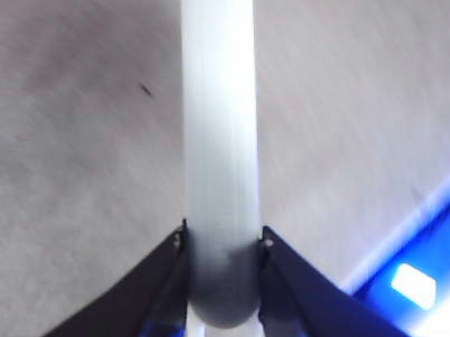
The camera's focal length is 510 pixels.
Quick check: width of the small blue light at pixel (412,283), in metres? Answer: 0.016 meters
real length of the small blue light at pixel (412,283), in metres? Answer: 0.023 meters
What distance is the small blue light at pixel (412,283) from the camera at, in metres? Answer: 0.264 meters
